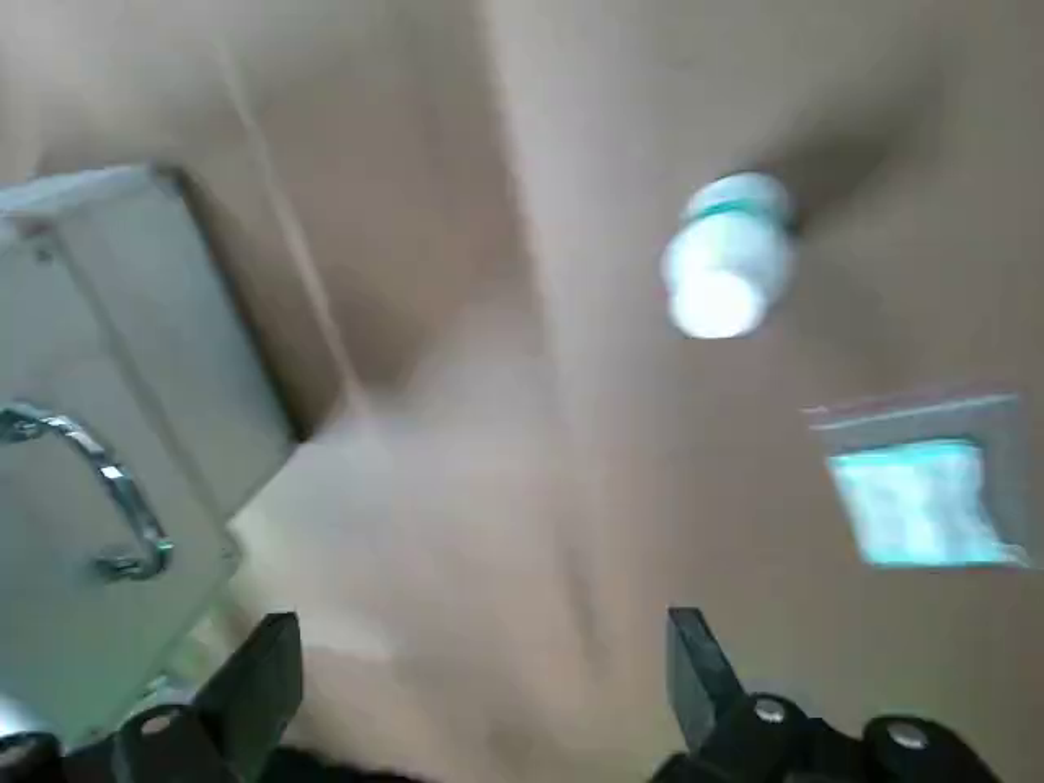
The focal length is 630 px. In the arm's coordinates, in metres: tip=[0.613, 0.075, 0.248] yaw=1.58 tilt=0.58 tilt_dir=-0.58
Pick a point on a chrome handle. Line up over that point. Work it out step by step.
Chrome handle: pixel (23, 423)
Going straight down, the gripper lands at: (662, 255)
Error right in the image ≈ -0.310 m
Error up in the image ≈ -0.069 m
Image right, in the arm's axes = (cos(yaw), sin(yaw)) = (cos(1.58), sin(1.58)) = (-0.009, 1.000)
Image up, in the arm's axes = (-sin(yaw), cos(yaw)) = (-1.000, -0.009)
Move = error right * image right + error up * image up = -0.310 * (-0.009, 1.000) + (-0.069) * (-1.000, -0.009) = (0.072, -0.309) m
Target = tip + move = (0.613, 0.075) + (0.072, -0.309) = (0.685, -0.234) m
Length of the move = sqrt(0.072^2 + (-0.309)^2) = 0.317 m
Lined up before the move (within 0.02 m)? 0.317 >= 0.02, so no
